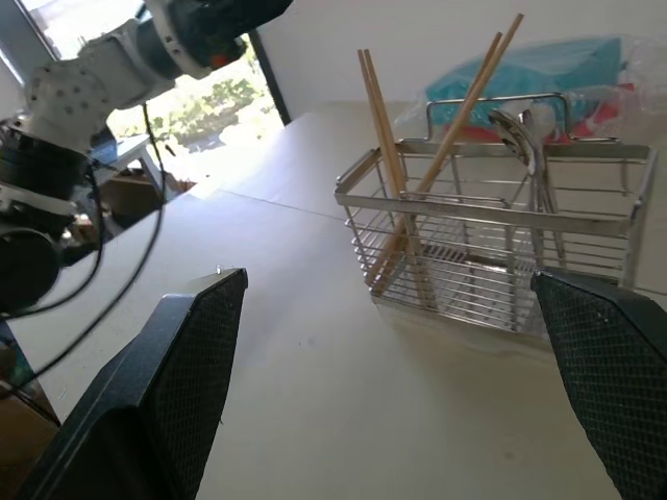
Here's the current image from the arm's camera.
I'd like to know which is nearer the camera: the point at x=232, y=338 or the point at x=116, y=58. The point at x=232, y=338.
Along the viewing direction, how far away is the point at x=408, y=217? 12.6 inches.
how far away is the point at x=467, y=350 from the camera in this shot 13.4 inches.
